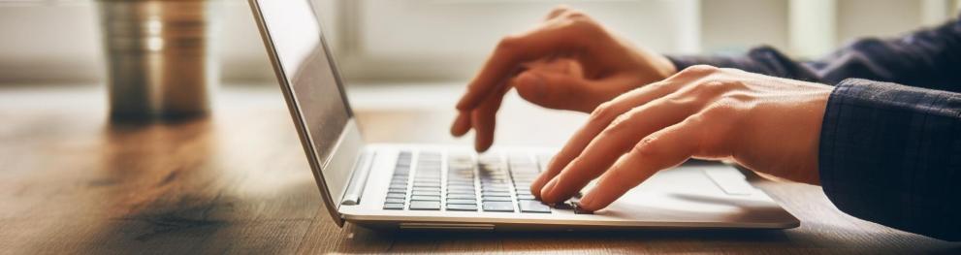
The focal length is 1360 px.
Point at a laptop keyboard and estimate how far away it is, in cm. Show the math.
Location: (465, 182)
Edges: (390, 184), (539, 173)
Size in the image = √((539 − 390)² + (184 − 173)²) = 149 px
Real size ≈ 8.3 cm
Distance = focal length × real size / size in the image = 1360 × 8.3 / 149 = 75.8 cm
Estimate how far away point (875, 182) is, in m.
0.656
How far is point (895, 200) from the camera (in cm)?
65.1
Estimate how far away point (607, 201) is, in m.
0.674
